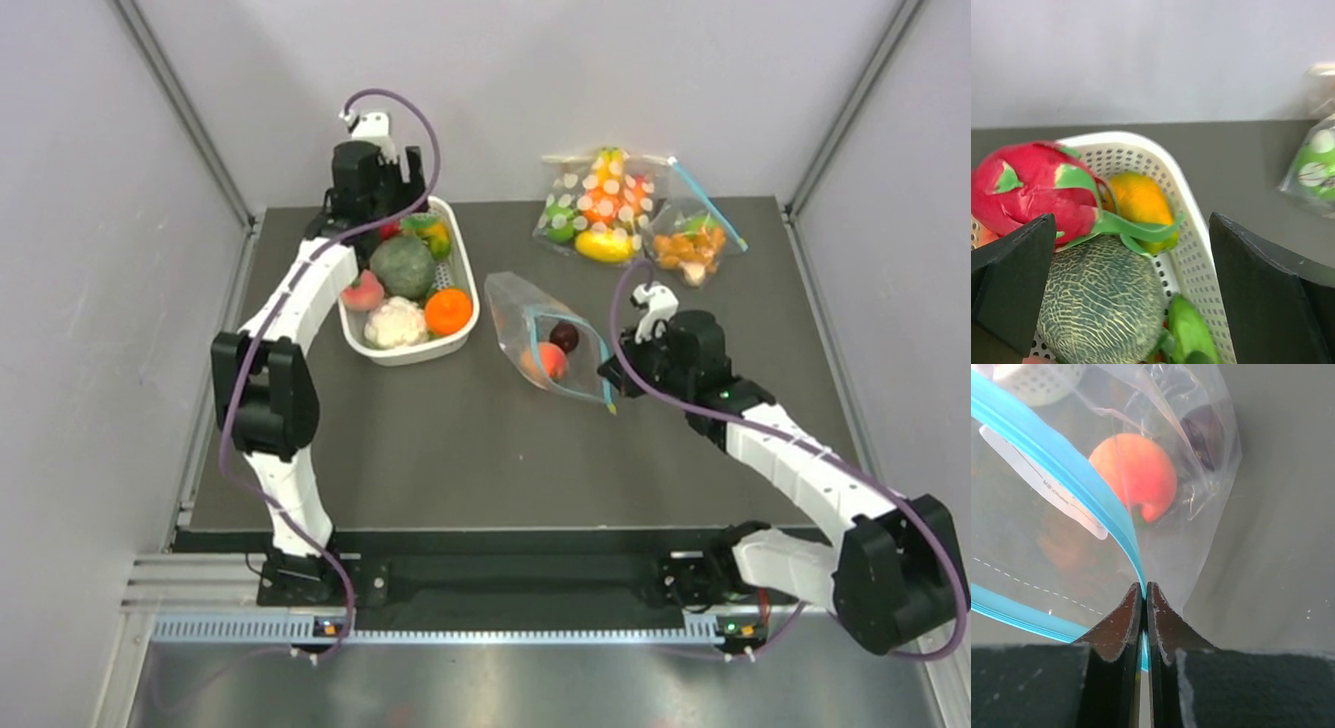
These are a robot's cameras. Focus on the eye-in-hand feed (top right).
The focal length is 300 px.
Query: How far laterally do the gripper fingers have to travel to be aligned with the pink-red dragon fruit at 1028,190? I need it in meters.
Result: 0.079 meters to the left
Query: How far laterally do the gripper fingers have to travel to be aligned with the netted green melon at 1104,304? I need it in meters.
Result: 0.021 meters to the left
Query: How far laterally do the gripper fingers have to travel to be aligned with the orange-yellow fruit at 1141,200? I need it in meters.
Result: 0.010 meters to the right
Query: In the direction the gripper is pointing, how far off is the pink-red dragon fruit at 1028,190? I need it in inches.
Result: around 2.3 inches
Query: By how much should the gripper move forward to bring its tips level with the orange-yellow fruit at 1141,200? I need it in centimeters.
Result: around 10.5 centimeters
